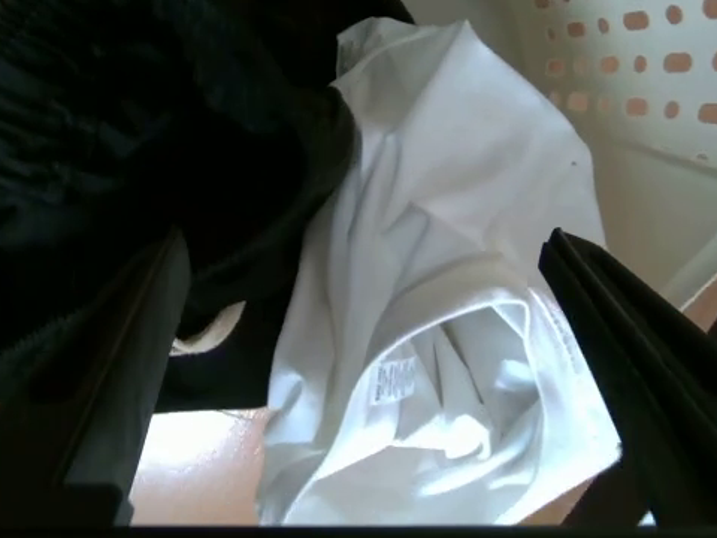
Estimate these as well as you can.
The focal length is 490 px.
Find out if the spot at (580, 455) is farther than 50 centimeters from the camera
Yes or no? no
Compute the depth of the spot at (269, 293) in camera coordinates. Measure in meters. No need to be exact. It's about 0.26 meters away.
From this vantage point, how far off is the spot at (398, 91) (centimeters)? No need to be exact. 30 centimeters.
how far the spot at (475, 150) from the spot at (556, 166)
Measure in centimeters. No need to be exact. 6 centimeters
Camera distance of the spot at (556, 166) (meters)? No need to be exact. I'd estimate 0.31 meters.
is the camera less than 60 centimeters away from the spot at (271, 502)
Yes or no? yes
